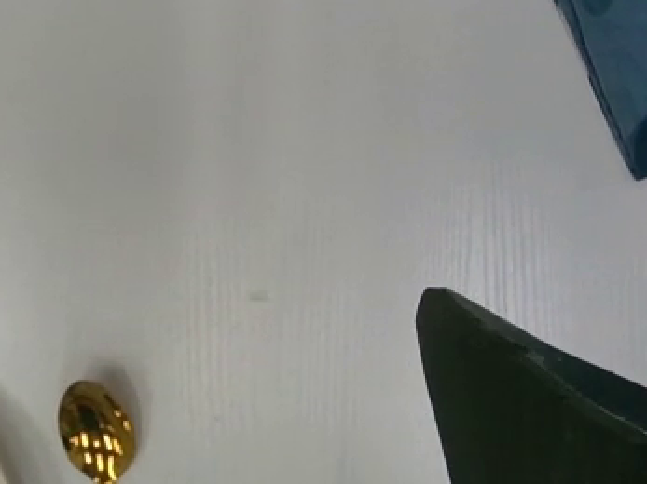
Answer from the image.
Q1. How much more distant from the viewpoint is pixel (314,481) than pixel (537,406) in cm? No need to be exact.
A1. about 31 centimetres

Q2. How far is the spoon at (96,432) from me, looking through this camera in cm? No need to be exact.
A2. about 39 centimetres

Q3. Looking at this photo, what's the depth of pixel (530,69) in cm? No need to be exact.
A3. about 40 centimetres

Q4. What's the camera depth reading for pixel (470,80) in cm? No need to be exact.
A4. about 40 centimetres

Q5. Estimate depth: pixel (299,449). [cm] No need to be exact.
A5. about 42 centimetres

Q6. What depth would a depth sensor at the camera report for pixel (567,334) in cm? No need to be exact.
A6. about 41 centimetres

